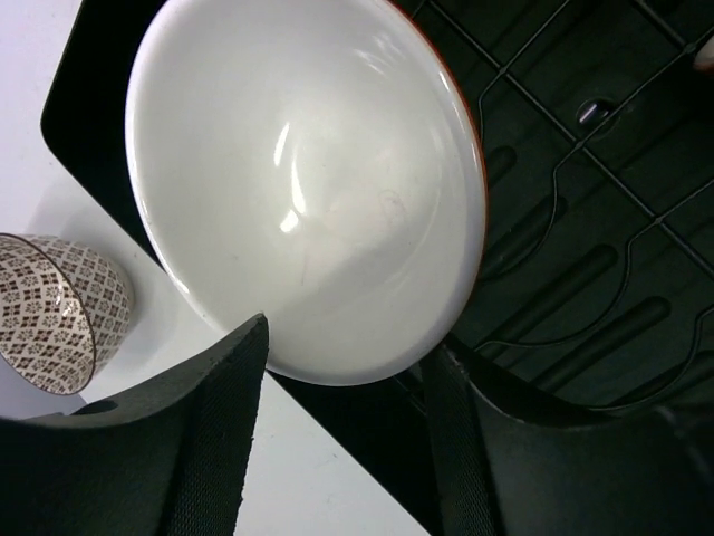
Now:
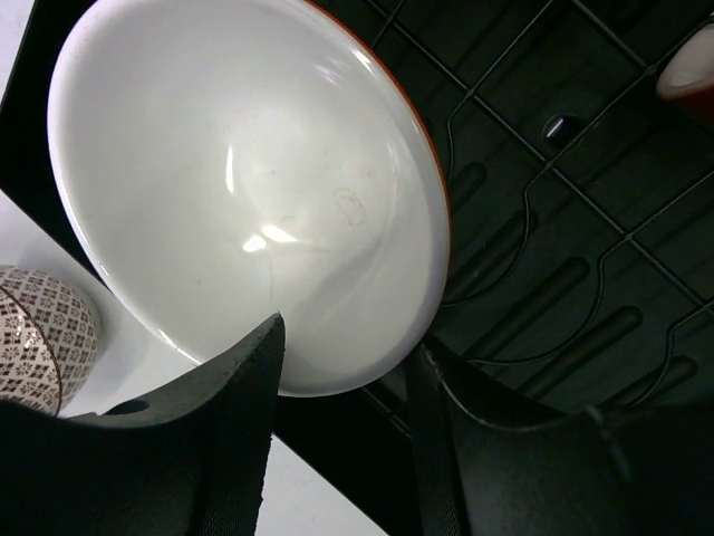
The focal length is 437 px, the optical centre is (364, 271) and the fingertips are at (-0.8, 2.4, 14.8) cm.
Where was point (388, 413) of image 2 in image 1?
[406, 392]
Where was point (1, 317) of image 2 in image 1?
[43, 286]
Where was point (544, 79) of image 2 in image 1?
[580, 61]
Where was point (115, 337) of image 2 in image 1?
[146, 310]
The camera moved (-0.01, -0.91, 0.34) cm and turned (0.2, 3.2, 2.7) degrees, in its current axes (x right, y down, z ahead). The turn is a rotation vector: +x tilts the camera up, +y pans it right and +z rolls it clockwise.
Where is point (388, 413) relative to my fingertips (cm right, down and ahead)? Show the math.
In image 1: (406, 392)
Lens distortion: small
Without the rotation = (406, 392) rotated by (-0.2, -3.2, -2.7) degrees = (387, 392)
Disparity in y = 392 - 413 = -21 px
Pixels from centre = 392 - 271 = 121 px
Depth = (focal length × move down - pixels from centre × move ahead) / disparity = (437 × (-0.91) - 121 × 0.34) / (-21) = (-397.67 - 41.14) / (-21) = -438.81 / (-21) = 20.9 cm
Right of the camera = (x - centre x) × depth / focal length = (388 - 364) × 20.9 / 437 = 1.1 cm
Down from the camera = (y - centre y) × depth / focal length = (413 - 271) × 20.9 / 437 = 6.8 cm
From the fingertips = (right, down, depth) - fingertips = (1.1, 6.8, 20.9) - (-0.8, 2.4, 14.8) = (1.9, 4.4, 6.1) cm
Between the fingers? no
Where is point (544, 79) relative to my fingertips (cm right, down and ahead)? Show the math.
In image 1: (580, 61)
Lens distortion: small
Without the rotation = (580, 61) rotated by (-0.2, -3.2, -2.7) degrees = (540, 59)
Disparity in y = 59 - 79 = -20 px
Pixels from centre = 59 - 271 = -212 px
Depth = (focal length × move down - pixels from centre × move ahead) / disparity = (437 × (-0.91) - (-212) × 0.34) / (-20) = (-397.67 - (-72.08)) / (-20) = -325.59 / (-20) = 16.3 cm
Right of the camera = (x - centre x) × depth / focal length = (544 - 364) × 16.3 / 437 = 6.7 cm
Down from the camera = (y - centre y) × depth / focal length = (79 - 271) × 16.3 / 437 = -7.2 cm
From the fingertips = (right, down, depth) - fingertips = (6.7, -7.2, 16.3) - (-0.8, 2.4, 14.8) = (7.5, -9.6, 1.5) cm
Between the fingers? no
